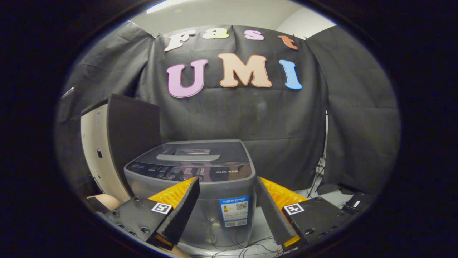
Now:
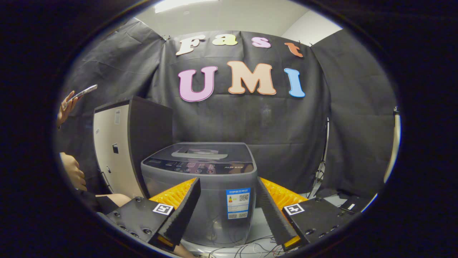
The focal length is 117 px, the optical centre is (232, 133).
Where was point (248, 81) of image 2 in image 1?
[241, 73]
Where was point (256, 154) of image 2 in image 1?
[253, 151]
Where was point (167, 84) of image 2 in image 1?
[155, 81]
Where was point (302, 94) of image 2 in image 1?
[299, 85]
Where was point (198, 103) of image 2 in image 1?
[188, 99]
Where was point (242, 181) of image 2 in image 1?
[238, 187]
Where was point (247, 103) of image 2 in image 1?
[240, 96]
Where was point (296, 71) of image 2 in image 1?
[291, 62]
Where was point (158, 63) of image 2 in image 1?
[146, 61]
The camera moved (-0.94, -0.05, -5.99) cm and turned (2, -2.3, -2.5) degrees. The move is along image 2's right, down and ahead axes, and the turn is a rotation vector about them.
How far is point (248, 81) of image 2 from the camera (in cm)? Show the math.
Match in image 1: (241, 73)
Lens distortion: too large to triangulate
Estimated depth ~ 70.1 cm
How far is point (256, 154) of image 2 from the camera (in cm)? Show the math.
Match in image 1: (253, 151)
Lens distortion: small
Without the rotation = (253, 151) rotated by (-2, 2.3, 2.5) degrees = (257, 156)
Disparity in y = 156 - 154 = 2 px, too small to triangulate
Estimated depth ~ 75.8 cm
